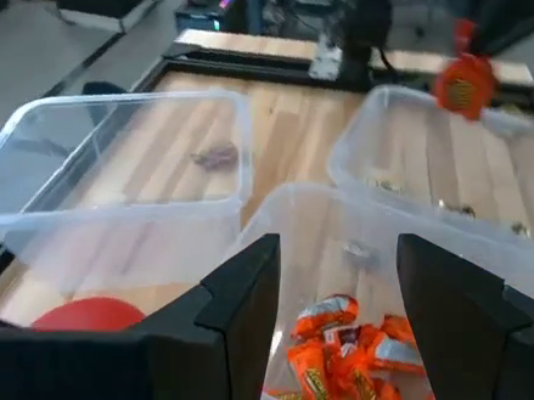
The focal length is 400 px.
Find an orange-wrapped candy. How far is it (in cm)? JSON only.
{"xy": [332, 313], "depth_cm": 40.0}
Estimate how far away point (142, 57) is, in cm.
275.4
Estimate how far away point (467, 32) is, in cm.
23.8
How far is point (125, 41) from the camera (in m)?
2.902
